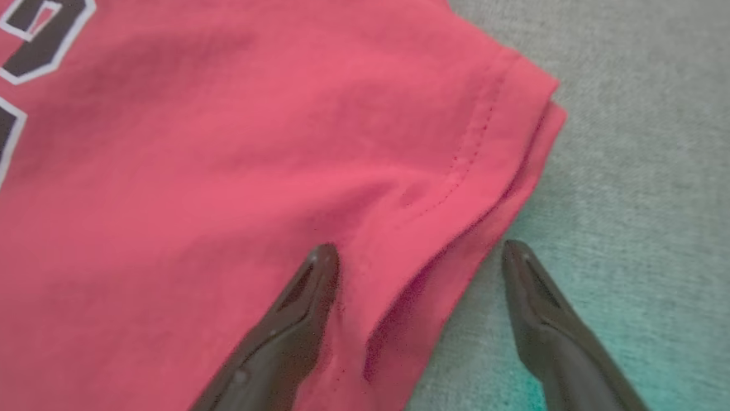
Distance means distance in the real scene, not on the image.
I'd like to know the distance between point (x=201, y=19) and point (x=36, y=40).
around 2.2 inches
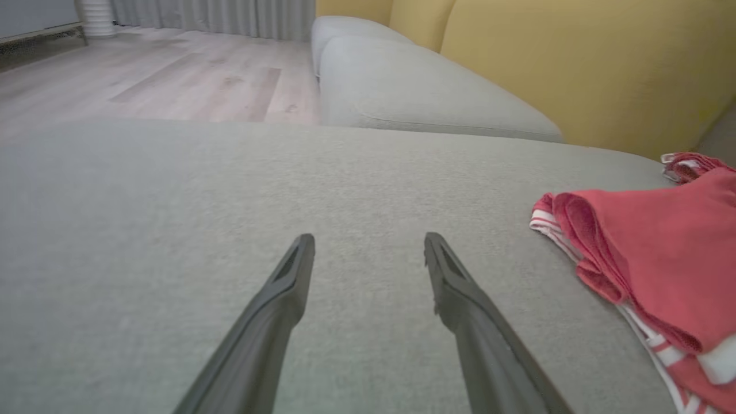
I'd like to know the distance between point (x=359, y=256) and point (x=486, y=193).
around 6.1 inches
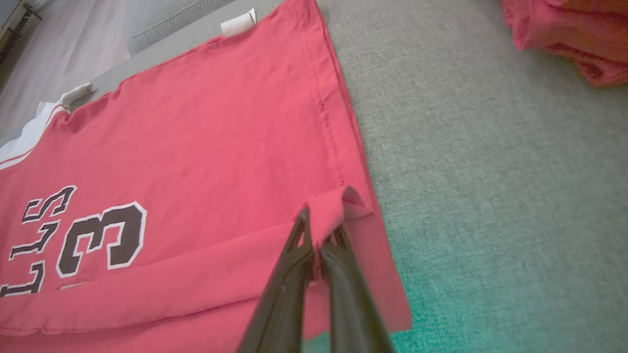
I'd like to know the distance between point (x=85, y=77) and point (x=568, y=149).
around 68.1 inches
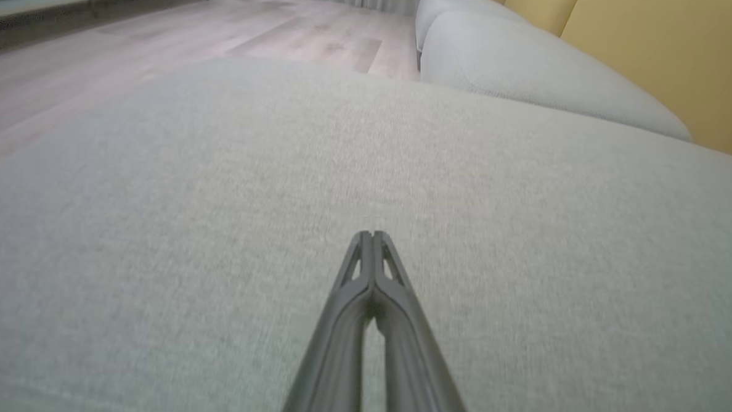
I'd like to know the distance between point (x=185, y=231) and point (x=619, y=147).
around 17.0 inches
